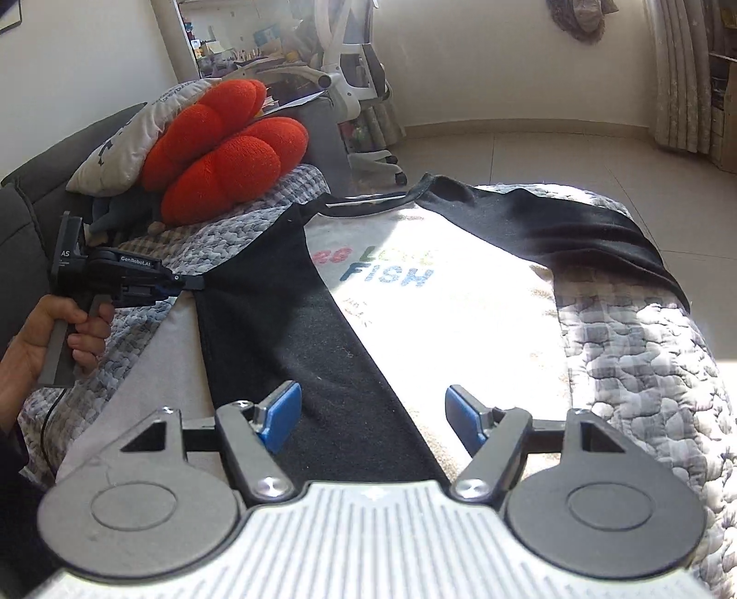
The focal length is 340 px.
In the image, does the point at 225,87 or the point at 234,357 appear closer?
the point at 234,357

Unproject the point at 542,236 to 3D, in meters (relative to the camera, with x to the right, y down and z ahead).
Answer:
(0.152, -0.062, 0.274)

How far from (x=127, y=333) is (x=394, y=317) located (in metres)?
0.333

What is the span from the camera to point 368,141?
1.857 m

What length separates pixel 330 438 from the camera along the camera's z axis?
0.586 feet

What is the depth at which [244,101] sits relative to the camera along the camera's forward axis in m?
0.581

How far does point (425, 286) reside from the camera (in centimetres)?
26.2

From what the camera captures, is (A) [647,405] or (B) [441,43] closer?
(A) [647,405]

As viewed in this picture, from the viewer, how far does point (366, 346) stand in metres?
0.229

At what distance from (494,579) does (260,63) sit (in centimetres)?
151.4

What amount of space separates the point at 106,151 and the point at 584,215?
3.006 ft

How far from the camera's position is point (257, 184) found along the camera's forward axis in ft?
1.878

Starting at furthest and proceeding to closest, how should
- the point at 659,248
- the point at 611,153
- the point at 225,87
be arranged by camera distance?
the point at 611,153 → the point at 659,248 → the point at 225,87

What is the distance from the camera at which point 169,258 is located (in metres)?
0.517

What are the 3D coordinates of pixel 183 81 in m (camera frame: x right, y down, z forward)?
(-0.837, -0.994, 1.105)

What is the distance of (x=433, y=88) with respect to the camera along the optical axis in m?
1.815

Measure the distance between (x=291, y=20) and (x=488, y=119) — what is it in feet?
4.485

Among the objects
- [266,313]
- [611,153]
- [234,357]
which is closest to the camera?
[234,357]

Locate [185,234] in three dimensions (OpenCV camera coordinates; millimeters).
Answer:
(-360, -137, 583)

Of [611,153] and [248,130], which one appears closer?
[248,130]

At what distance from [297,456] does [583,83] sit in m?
2.272

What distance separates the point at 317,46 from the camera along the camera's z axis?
1033 millimetres

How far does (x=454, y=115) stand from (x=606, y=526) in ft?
7.498
